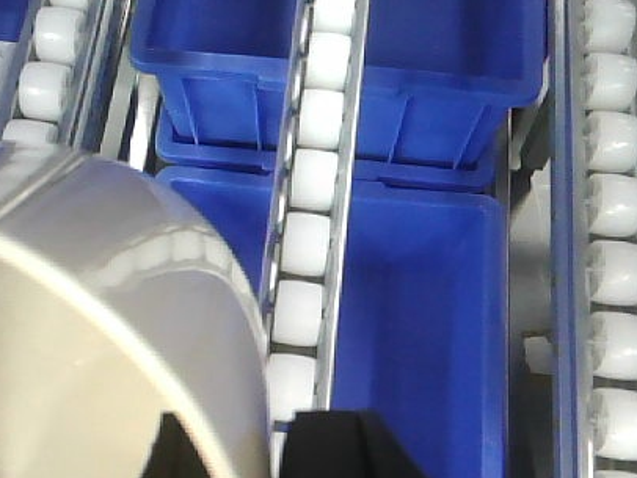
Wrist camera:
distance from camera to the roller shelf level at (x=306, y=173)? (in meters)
0.392 meters.

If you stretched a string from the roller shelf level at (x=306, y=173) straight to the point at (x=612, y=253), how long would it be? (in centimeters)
15.2 centimeters.

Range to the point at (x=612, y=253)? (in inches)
15.1 inches.

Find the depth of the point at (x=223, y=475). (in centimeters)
8.2 centimeters.

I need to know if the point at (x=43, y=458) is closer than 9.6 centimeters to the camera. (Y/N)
N.

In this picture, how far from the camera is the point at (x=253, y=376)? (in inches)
4.4 inches.

